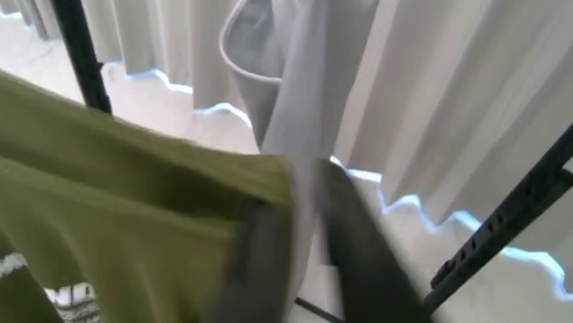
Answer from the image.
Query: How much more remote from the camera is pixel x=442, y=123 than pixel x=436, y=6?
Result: 5.7 in
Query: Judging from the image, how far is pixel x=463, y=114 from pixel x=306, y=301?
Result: 26.3 in
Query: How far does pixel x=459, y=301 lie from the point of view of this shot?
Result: 43.3 in
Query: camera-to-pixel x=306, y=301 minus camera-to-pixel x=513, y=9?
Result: 6.9 in
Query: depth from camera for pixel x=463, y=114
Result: 41.3 in
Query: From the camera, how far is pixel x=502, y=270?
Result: 47.4 in
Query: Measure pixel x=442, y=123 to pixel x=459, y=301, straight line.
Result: 20.5 in
